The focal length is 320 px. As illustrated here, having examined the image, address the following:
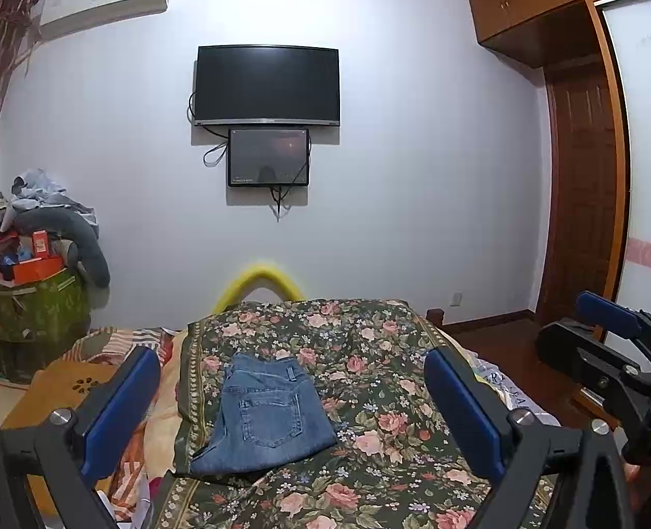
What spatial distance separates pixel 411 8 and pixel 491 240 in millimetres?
1642

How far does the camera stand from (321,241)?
171.2cm

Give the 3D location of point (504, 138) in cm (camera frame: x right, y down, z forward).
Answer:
(127.5, -86.7, 185.9)

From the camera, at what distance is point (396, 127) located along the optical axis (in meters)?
1.66

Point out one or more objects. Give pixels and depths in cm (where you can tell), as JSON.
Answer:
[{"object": "dark floral bedspread", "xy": [343, 511], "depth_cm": 31.1}, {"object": "TV", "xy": [268, 86], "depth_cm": 138.4}, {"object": "wardrobe", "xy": [602, 184]}, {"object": "green bin", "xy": [32, 309], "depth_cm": 95.7}]

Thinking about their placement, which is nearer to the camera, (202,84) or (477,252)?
(202,84)

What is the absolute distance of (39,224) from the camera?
3.486 ft

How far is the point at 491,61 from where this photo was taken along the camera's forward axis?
1.71m

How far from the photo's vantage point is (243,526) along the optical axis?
0.33 metres

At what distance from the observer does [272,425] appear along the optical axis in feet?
1.73

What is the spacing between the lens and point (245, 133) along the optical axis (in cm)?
141.5

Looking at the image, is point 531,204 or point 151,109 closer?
point 151,109

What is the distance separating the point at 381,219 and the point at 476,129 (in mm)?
930

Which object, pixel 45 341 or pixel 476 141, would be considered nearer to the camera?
pixel 45 341

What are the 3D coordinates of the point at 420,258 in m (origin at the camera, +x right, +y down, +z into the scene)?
(0.582, -0.034, 1.891)

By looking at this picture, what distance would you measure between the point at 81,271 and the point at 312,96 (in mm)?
1511

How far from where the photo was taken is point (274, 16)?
52.96 inches

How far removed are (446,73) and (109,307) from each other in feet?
8.12
